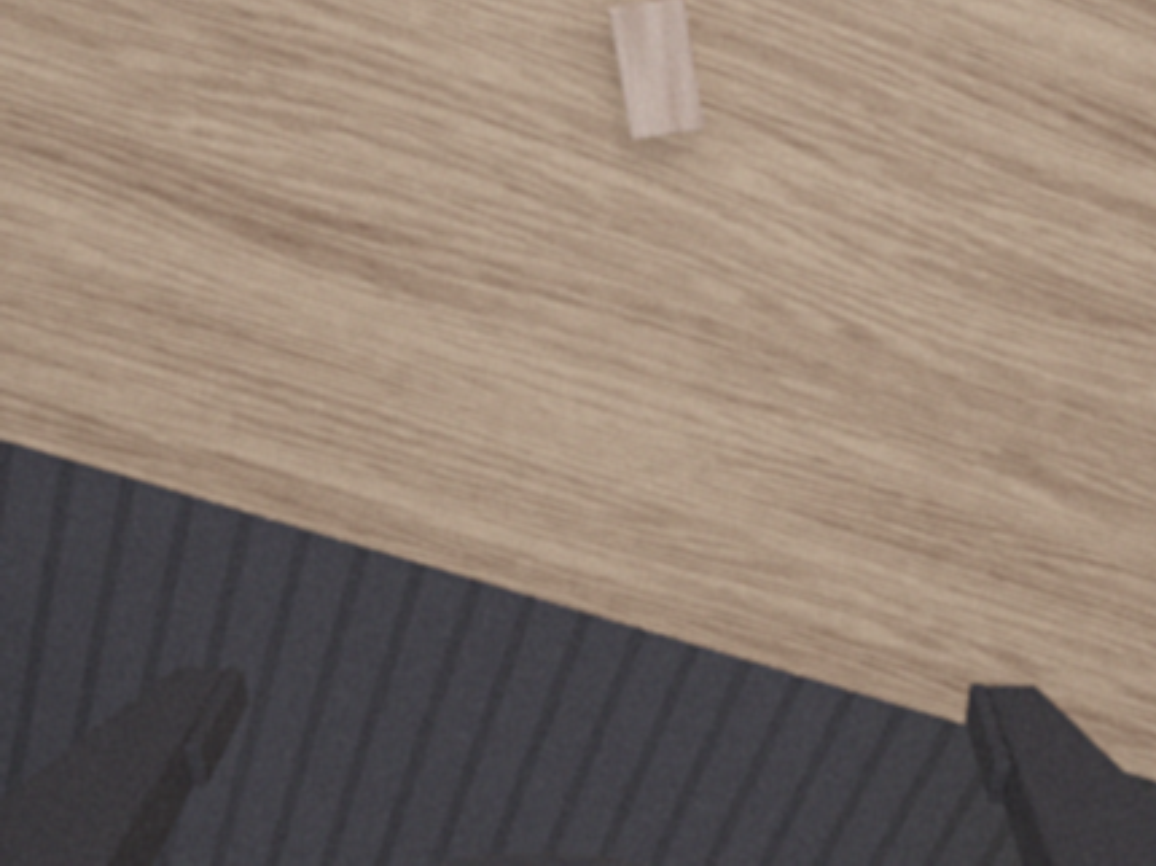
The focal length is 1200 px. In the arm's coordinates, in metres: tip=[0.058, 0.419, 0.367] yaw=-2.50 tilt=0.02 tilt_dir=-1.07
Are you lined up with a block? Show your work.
Block: at (657, 65)
Where the gripper would land: (661, 178)
Gap right in the picture ≈ -0.001 m
Gap up in the picture ≈ 0.040 m
Picture right, in the arm's axes = (cos(yaw), sin(yaw)) = (cos(-2.50), sin(-2.50)) = (-0.801, -0.598)
Picture up, in the arm's axes = (-sin(yaw), cos(yaw)) = (0.598, -0.801)
Move = gap right * picture right + gap up * picture up = -0.001 * (-0.801, -0.598) + 0.040 * (0.598, -0.801) = (0.025, -0.031) m
New position = tip + move = (0.058, 0.419) + (0.025, -0.031) = (0.083, 0.388) m
Distance to move = sqrt(0.025^2 + (-0.031)^2) = 0.040 m
Lined up (within 0.02 m)? 0.040 >= 0.02, so no
